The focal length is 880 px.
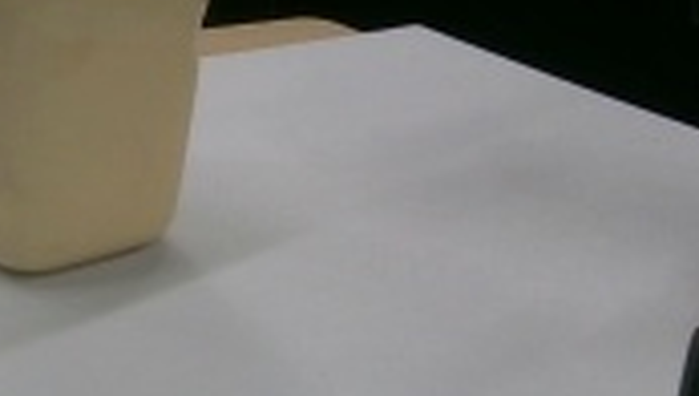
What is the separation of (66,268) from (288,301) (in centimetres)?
8.3

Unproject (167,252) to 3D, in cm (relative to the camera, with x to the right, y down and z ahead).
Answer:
(-7.1, 2.1, 33.7)

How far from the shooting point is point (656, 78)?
1222 millimetres

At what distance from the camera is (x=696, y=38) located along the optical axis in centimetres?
117.4

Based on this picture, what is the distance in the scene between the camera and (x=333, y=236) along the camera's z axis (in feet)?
1.249

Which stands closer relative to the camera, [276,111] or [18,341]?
[18,341]

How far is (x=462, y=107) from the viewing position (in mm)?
574

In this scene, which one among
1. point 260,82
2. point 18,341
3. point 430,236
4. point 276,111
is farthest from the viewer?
point 260,82

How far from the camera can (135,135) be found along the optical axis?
298 mm

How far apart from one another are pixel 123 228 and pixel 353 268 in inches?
3.82

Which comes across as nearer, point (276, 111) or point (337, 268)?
point (337, 268)

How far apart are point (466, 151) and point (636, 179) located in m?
0.092

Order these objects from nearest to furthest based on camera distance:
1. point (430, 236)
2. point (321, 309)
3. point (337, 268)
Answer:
1. point (321, 309)
2. point (337, 268)
3. point (430, 236)

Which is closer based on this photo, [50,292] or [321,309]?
[50,292]

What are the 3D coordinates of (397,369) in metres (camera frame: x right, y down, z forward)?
(0.016, 0.058, 0.302)

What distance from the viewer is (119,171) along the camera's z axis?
0.982 feet

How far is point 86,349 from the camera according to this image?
27.0cm

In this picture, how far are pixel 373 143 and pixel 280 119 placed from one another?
0.052 metres

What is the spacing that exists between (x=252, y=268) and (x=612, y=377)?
5.29 inches

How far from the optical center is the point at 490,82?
633mm

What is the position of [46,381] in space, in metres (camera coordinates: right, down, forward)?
(-0.091, 0.055, 0.250)

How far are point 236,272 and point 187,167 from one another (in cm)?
9.4

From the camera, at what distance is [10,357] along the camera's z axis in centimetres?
25.6
